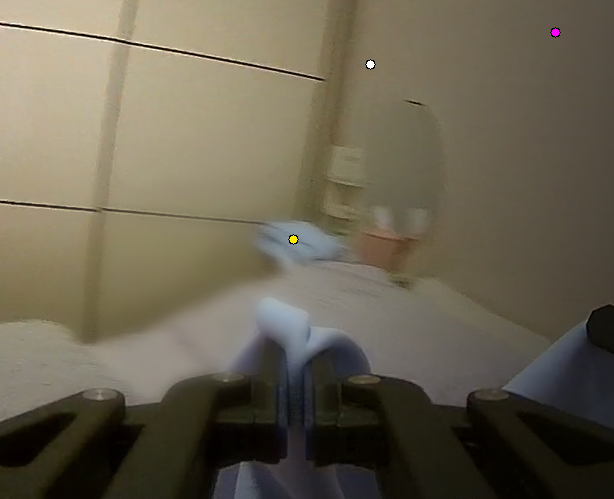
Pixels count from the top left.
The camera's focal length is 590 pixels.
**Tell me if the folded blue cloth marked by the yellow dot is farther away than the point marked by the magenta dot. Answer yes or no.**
Yes

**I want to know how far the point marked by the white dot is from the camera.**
218 cm

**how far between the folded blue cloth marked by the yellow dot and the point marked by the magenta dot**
105 cm

